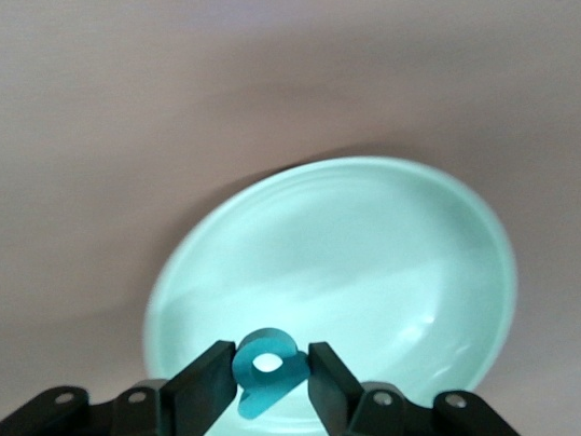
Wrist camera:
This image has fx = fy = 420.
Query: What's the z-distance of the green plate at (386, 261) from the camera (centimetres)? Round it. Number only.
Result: 24
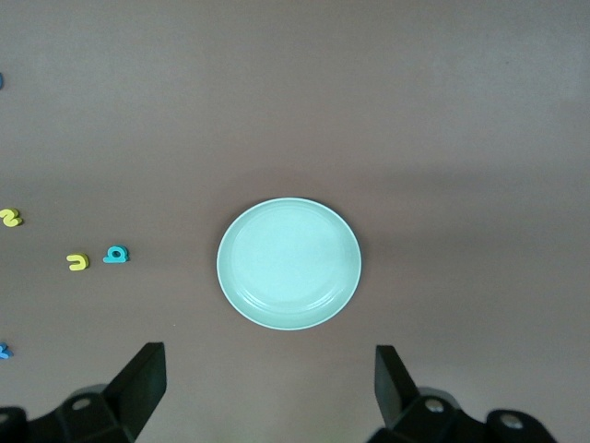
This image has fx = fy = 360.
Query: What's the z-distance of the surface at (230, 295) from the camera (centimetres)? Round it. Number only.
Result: 50
